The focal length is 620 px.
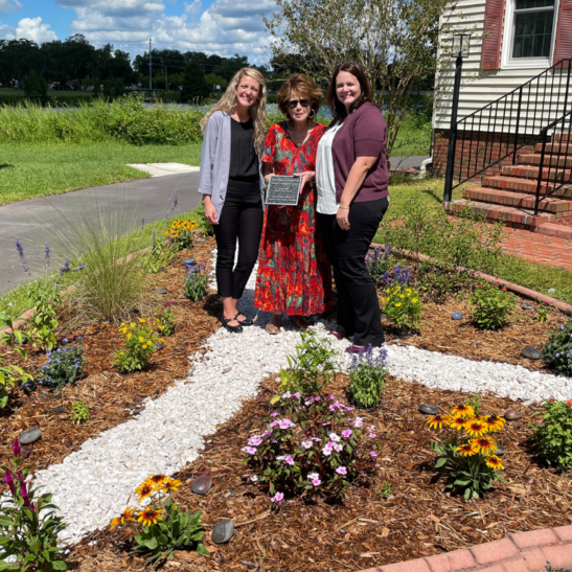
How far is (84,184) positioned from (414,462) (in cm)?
928

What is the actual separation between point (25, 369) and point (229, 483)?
68.4 inches

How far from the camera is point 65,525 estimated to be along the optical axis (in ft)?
7.09

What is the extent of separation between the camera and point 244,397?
3.59 meters

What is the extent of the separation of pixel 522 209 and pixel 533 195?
0.33 m

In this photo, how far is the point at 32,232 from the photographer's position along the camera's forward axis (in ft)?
23.9

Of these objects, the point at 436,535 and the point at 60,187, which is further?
the point at 60,187

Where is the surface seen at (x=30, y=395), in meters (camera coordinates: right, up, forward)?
(-1.47, -0.63, 3.52)

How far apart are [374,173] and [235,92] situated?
1119 mm

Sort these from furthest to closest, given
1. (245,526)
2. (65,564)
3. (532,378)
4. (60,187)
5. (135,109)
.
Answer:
(135,109)
(60,187)
(532,378)
(245,526)
(65,564)

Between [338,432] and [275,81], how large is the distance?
12107 mm

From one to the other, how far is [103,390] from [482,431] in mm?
2132

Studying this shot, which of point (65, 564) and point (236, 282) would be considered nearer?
point (65, 564)

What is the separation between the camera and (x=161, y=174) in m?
13.2

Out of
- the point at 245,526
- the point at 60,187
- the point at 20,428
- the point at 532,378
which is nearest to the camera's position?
the point at 245,526

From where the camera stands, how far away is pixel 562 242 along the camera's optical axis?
24.1 ft

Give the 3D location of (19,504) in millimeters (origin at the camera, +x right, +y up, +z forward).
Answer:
(-897, -735, 2060)

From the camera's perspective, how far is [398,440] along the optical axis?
10.3 feet

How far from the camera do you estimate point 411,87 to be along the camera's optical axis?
12.1 meters

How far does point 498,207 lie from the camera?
8.57 m

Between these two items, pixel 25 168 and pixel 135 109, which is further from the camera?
pixel 135 109

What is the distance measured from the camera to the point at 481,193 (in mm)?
9049

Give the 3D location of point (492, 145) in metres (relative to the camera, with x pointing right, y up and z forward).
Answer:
(3.69, 2.52, 11.23)
